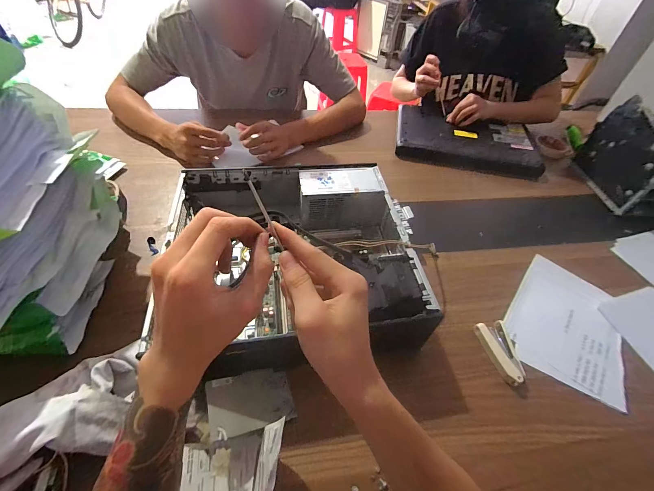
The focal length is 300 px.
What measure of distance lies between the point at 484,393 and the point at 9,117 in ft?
2.38

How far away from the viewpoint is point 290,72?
2.847ft

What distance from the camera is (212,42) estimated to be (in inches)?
31.71

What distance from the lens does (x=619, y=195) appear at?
0.74 m

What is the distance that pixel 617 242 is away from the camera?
0.65 metres

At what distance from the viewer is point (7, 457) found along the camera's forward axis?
29.0 cm

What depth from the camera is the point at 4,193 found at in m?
0.35

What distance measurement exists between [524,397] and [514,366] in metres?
0.04

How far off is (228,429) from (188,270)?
24.9cm

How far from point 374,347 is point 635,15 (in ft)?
8.88

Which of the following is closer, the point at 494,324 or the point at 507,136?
the point at 494,324

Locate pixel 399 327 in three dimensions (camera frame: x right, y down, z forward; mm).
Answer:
(118, 133, 491)

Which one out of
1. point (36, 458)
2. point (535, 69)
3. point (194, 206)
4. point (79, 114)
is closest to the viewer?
point (36, 458)

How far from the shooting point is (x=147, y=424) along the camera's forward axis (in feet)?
0.74

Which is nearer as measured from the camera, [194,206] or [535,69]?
[194,206]

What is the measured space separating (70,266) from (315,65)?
745 millimetres

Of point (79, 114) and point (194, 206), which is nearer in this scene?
point (194, 206)

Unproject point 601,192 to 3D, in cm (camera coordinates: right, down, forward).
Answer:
(70.9, -13.7, 77.0)

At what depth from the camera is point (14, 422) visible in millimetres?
323

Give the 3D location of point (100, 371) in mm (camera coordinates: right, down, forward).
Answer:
(-274, 153, 375)

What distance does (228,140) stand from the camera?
0.71 metres

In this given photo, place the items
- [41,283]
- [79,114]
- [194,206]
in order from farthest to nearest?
[79,114]
[194,206]
[41,283]

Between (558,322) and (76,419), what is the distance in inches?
27.50
